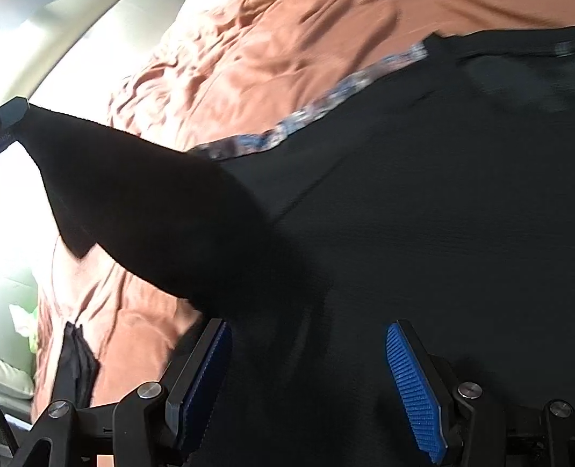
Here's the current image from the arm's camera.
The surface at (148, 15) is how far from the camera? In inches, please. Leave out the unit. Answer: 41.2
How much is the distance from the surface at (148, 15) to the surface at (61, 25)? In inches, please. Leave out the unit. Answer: 14.5
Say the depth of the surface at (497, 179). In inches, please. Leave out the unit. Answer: 5.6
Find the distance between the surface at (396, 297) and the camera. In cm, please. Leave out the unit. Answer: 15.2
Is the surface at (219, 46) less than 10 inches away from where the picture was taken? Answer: no
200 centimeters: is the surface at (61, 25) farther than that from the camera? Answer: no
